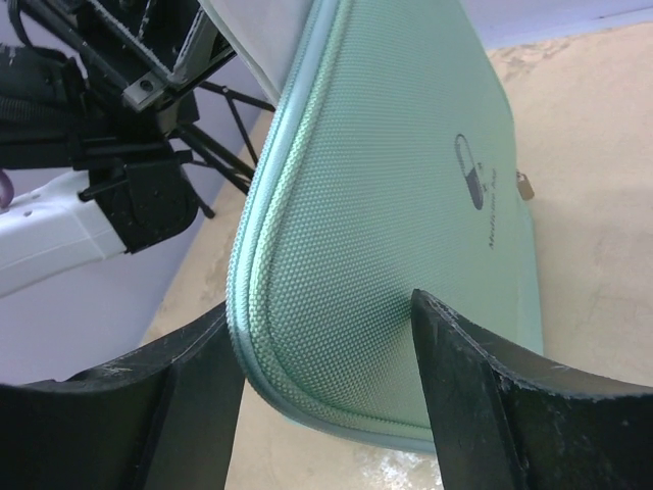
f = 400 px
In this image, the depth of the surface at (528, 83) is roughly 463 mm.
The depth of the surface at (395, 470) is 368 mm.
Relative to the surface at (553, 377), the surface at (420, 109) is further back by 107 mm.
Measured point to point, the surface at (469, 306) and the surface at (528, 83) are 387 mm apart.
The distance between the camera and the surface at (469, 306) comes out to 191 mm.
